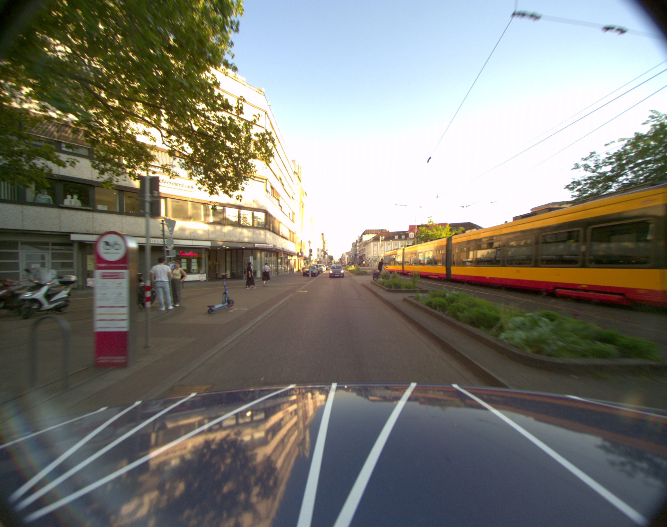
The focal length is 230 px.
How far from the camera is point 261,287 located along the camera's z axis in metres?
16.6

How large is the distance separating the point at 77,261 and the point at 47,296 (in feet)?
35.7

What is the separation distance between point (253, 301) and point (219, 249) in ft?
47.2

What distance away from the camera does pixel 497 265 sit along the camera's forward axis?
1230 centimetres

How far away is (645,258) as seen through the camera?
20.1 feet

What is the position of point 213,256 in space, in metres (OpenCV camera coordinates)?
(-12.56, -1.03, 24.37)

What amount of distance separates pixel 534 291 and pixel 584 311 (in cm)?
238

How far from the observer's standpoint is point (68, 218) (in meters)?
14.0

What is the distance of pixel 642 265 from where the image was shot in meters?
6.06

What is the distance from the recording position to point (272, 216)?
24.5 metres

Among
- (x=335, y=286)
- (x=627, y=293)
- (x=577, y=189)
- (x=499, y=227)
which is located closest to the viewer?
(x=627, y=293)

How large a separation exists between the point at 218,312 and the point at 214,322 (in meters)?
0.71

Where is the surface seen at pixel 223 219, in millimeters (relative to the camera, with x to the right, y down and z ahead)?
(-12023, -4971, 25254)

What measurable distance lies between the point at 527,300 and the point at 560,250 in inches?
137

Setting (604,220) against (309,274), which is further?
(309,274)

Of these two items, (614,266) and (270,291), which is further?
(270,291)

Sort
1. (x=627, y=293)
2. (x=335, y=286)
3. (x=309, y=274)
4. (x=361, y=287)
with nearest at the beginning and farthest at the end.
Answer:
(x=627, y=293) < (x=361, y=287) < (x=335, y=286) < (x=309, y=274)

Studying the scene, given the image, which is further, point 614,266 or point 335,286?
point 335,286

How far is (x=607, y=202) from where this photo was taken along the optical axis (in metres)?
6.92

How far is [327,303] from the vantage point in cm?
973

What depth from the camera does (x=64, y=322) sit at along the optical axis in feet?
21.5

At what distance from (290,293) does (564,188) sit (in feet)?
85.3

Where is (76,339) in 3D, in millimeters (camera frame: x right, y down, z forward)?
(-5848, 1650, 5295)
